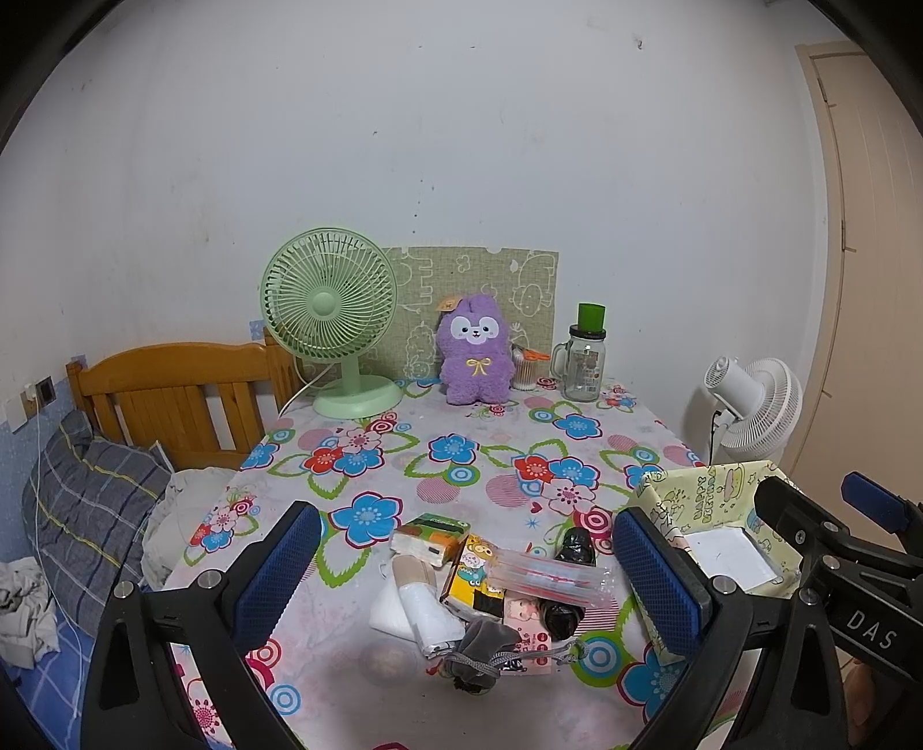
the purple plush located at x=472, y=334 width estimate: 0.13 metres
the wooden headboard located at x=165, y=409 compared to the green desk fan located at x=328, y=292, nearer: the green desk fan
sensor-to-purple plush located at x=472, y=334 distance: 0.65 metres
the wooden headboard located at x=165, y=409 distance from the green desk fan located at x=328, y=292: 0.68 metres
